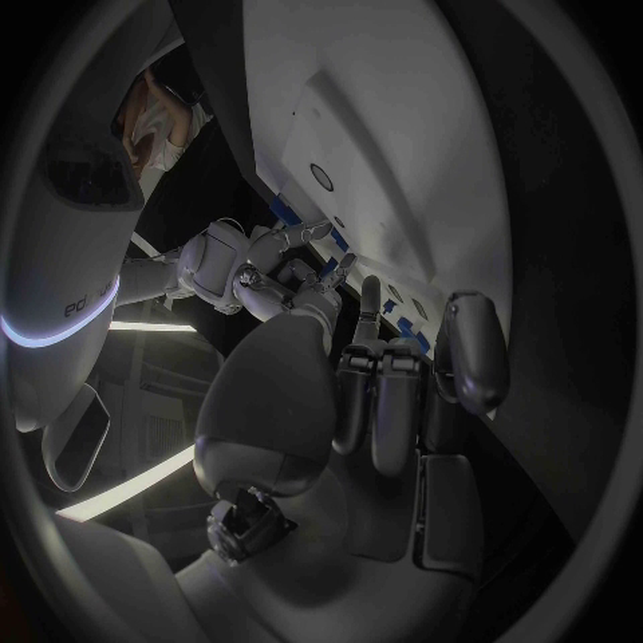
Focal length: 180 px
Which is at less depth: pixel <224, 343> or pixel <427, 252>?
Answer: I'd say pixel <427, 252>.
Identify whichever of pixel <236, 201> and pixel <377, 228> lies farther from the camera.
Answer: pixel <236, 201>
Depth reading at pixel <192, 361>, in cm?
Answer: 194.2 centimetres or so.
